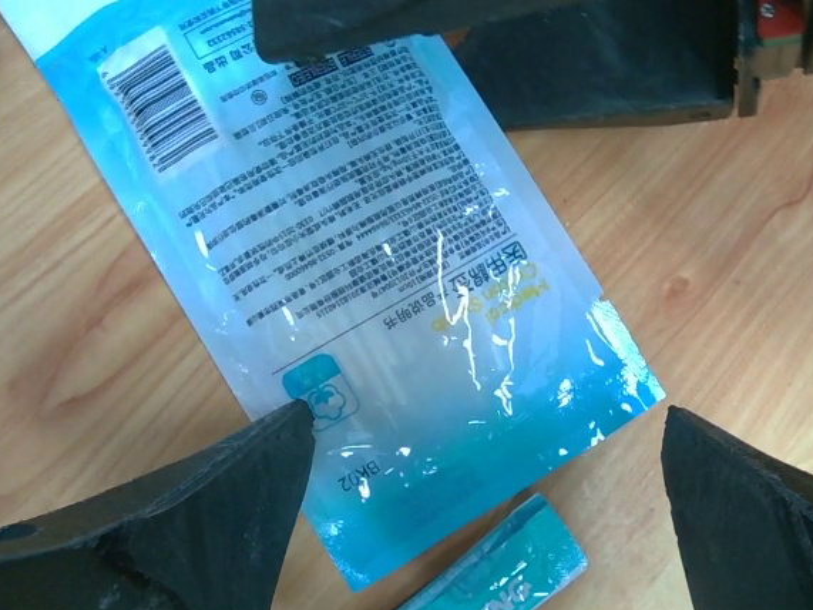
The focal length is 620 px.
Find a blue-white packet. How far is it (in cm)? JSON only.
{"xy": [370, 264], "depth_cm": 14.9}
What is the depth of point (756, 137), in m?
0.203
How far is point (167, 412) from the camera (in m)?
0.146
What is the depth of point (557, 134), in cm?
18.4
